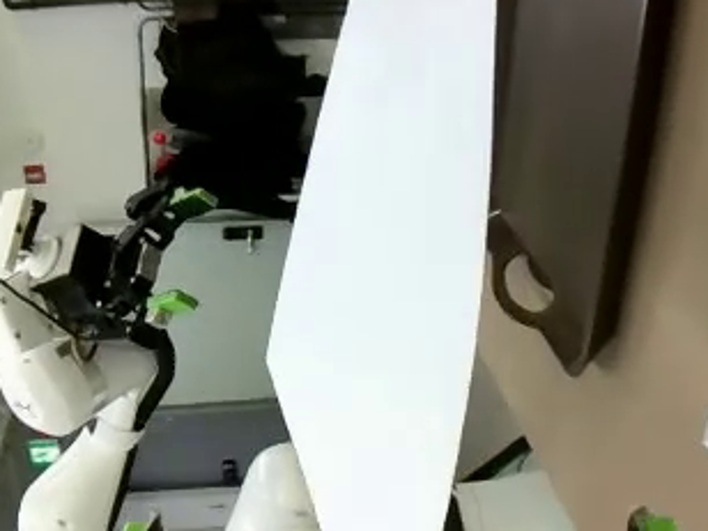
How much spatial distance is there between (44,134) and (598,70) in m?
4.032

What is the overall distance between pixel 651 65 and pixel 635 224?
10.9 centimetres

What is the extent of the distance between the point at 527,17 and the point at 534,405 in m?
0.342

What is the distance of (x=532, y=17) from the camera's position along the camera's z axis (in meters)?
0.662

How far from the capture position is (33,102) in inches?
158.32

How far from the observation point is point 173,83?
3923 mm

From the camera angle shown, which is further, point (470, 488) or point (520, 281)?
point (470, 488)

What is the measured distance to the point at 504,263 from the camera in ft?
2.379

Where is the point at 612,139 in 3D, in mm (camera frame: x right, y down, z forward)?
(173, -86, 536)

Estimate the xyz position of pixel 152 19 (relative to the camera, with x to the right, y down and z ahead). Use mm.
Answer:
(-992, -1207, 3879)

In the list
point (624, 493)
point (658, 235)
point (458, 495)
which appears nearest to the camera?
point (658, 235)

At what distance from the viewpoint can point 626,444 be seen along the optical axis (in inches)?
21.56

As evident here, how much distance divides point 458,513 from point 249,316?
386.7cm

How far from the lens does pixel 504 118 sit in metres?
0.748

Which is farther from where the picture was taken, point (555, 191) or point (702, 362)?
point (555, 191)

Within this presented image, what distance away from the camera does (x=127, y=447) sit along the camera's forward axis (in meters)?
0.941

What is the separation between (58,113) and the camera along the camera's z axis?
406.5 cm

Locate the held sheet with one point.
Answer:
(389, 290)
